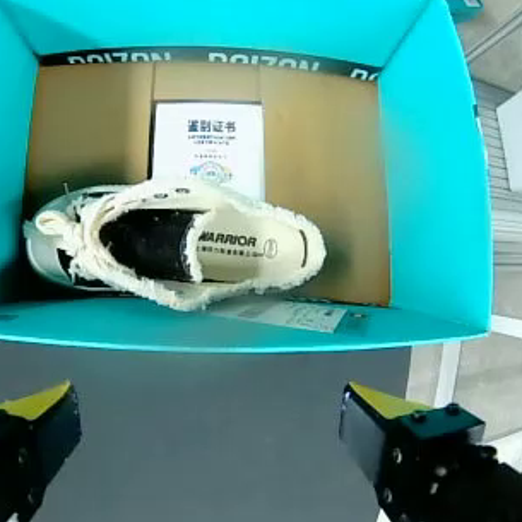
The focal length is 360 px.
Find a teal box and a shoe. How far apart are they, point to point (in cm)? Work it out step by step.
Teal box: at (399, 45), depth ≈ 28.2 cm
Shoe: at (182, 243), depth ≈ 26.6 cm
Difference in the image plane ≈ 29.8 cm
Depth difference = 28.2 − 26.6 = 1.6 cm
Straight-line distance = √(difference in the image plane² + depth difference²) = √(29.8² + 1.6²) = 29.8 cm
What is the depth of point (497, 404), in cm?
100.1
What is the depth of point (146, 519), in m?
0.35
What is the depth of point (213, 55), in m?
0.33
